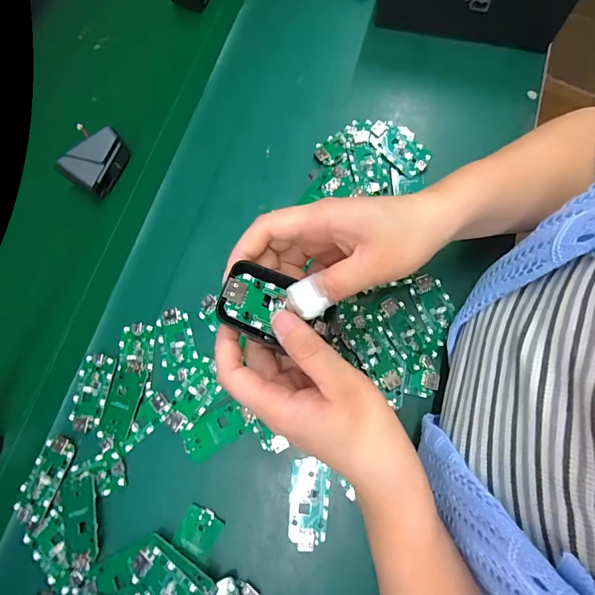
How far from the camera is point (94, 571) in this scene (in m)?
0.29

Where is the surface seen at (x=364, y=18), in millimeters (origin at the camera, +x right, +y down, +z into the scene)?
(76, -316, 425)

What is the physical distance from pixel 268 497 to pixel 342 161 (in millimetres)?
315

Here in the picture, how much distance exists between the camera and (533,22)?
1.425ft

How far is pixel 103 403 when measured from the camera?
0.32 meters

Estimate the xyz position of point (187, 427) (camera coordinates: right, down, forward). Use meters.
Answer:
(-0.092, 0.109, 0.314)

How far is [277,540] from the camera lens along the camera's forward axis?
0.956 feet

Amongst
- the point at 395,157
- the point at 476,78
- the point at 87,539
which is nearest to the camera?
the point at 87,539

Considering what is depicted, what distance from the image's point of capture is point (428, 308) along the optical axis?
1.098ft

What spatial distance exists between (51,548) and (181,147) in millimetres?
387

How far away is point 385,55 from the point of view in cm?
42.2

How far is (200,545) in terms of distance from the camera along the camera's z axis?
290 millimetres

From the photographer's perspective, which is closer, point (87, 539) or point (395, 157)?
point (87, 539)

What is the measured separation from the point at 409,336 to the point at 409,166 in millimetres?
168

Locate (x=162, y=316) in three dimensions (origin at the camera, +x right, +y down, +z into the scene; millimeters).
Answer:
(-123, 18, 343)

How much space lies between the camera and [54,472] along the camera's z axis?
1.016 feet

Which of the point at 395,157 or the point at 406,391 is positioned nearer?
the point at 406,391

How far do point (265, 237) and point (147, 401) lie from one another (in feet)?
0.64

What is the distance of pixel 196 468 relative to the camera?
0.31 m

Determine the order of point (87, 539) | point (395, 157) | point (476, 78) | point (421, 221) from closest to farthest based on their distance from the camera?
point (421, 221) < point (87, 539) < point (395, 157) < point (476, 78)

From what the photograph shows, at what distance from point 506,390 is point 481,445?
0.04 m

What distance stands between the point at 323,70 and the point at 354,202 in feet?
0.93

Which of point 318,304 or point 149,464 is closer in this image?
point 318,304
